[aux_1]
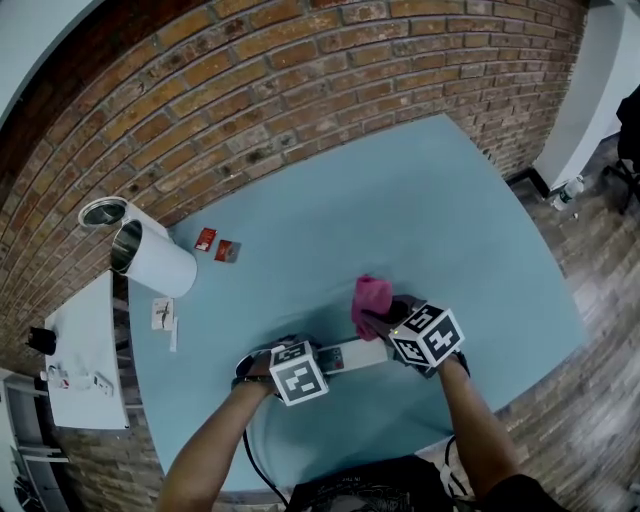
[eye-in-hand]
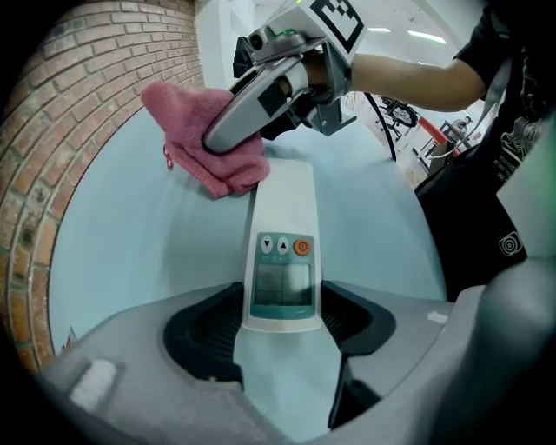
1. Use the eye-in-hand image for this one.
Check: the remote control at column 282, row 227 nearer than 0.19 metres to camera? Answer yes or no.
Yes.
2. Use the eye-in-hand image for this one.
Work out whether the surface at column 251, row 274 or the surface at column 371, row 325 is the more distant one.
surface at column 251, row 274
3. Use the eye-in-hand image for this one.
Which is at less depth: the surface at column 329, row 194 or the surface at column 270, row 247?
surface at column 270, row 247
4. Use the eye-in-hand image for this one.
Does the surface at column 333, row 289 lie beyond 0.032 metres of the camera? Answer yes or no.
Yes.
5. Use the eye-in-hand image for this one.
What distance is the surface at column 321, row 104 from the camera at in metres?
0.107
